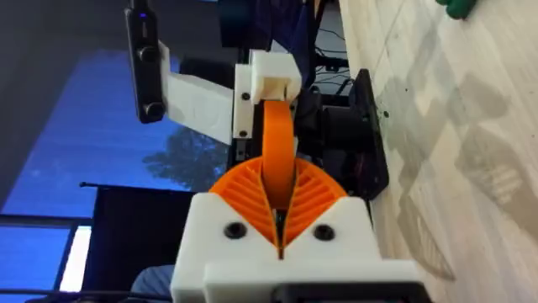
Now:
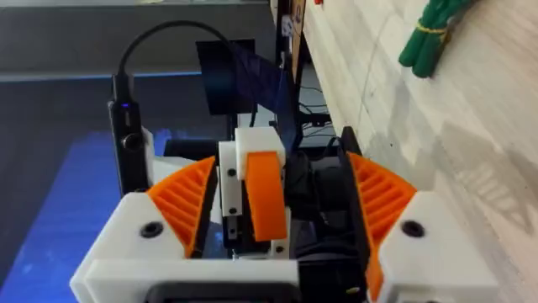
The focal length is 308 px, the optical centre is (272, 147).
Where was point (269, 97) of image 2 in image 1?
[286, 33]
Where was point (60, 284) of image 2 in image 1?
[68, 192]
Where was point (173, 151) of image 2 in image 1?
[189, 68]
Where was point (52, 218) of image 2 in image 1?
[60, 131]
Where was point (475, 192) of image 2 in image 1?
[481, 139]
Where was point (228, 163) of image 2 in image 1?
[242, 87]
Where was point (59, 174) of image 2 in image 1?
[67, 89]
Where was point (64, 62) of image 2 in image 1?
out of view
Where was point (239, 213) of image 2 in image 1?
[249, 136]
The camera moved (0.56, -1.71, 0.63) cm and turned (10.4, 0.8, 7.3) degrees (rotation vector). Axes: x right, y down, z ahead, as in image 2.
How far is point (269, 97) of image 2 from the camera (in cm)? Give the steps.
Match in image 1: (286, 33)
Lens distortion: small
Corrected for the turn = (286, 33) rotated by (-10.4, -0.8, -7.3) degrees = (271, 93)
Parallax in y = 93 - 97 = -4 px, too small to triangulate
Depth ≈ 118.0 cm
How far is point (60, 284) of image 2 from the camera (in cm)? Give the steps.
Match in image 1: (68, 192)
Lens distortion: small
Corrected for the turn = (68, 192) rotated by (-10.4, -0.8, -7.3) degrees = (62, 280)
Parallax in y = 280 - 284 = -4 px, too small to triangulate
Depth ≈ 213.2 cm
